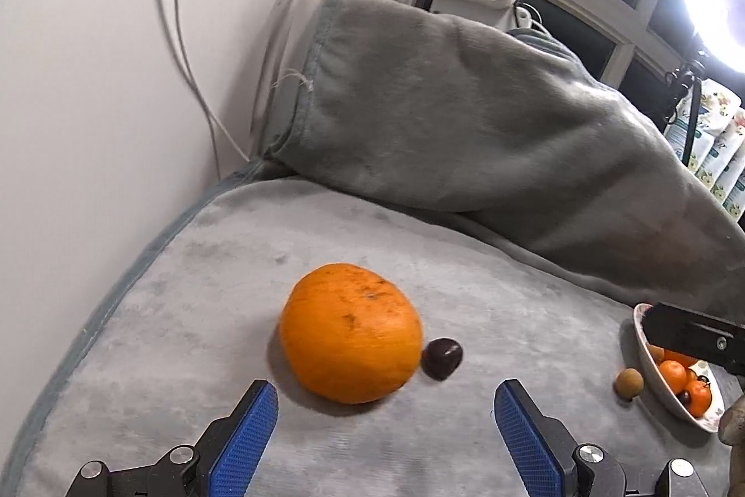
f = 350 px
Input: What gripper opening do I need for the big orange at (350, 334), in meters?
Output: 0.069 m
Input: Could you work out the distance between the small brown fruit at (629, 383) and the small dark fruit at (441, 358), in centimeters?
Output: 18.1 cm
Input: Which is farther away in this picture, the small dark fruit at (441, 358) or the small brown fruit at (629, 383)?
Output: the small brown fruit
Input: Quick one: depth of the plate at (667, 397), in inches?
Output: 8.9 in
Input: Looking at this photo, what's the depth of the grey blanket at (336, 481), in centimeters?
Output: 13.7 cm
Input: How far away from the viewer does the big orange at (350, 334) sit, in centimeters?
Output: 14.5 cm
